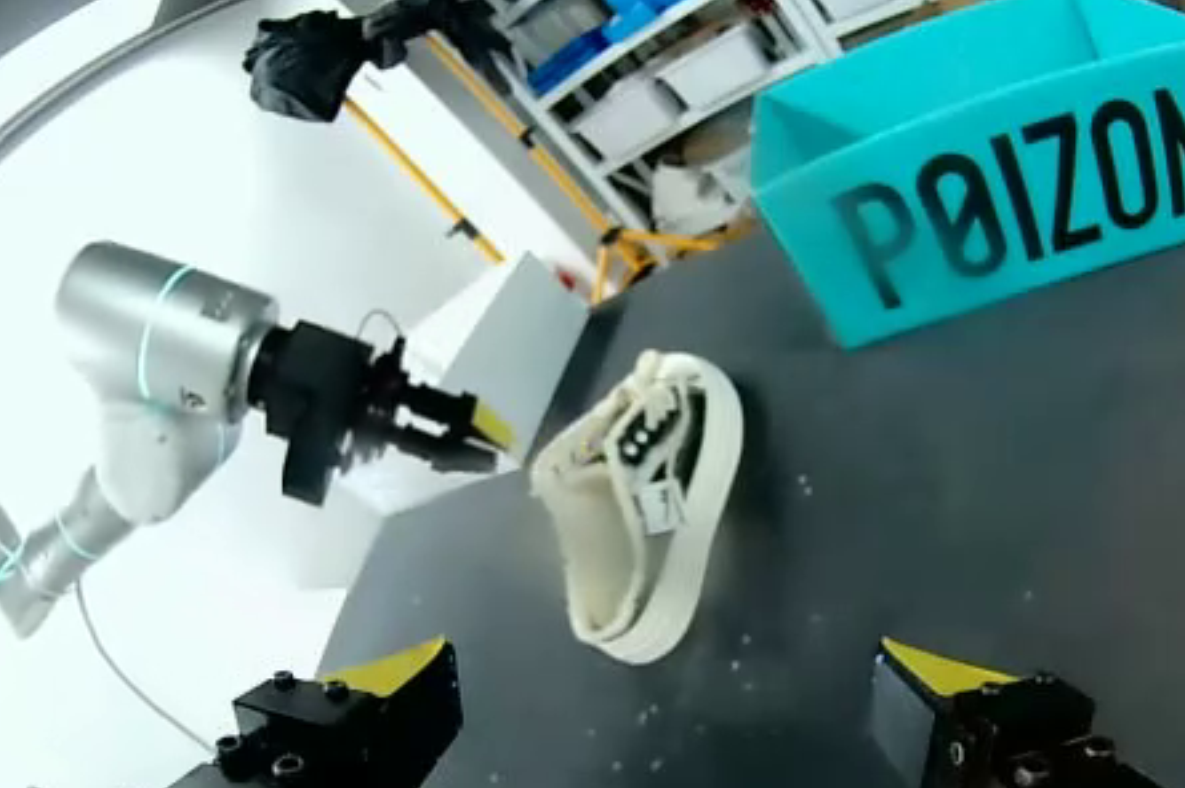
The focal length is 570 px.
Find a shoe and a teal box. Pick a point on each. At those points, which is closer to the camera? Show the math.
Shoe: pixel (632, 483), depth ≈ 36.8 cm
Teal box: pixel (1023, 142), depth ≈ 26.3 cm
Compare the depths: 26.3 < 36.8
Answer: teal box
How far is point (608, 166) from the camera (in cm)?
227.9
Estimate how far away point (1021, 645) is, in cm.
22.6
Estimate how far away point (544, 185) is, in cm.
227.4
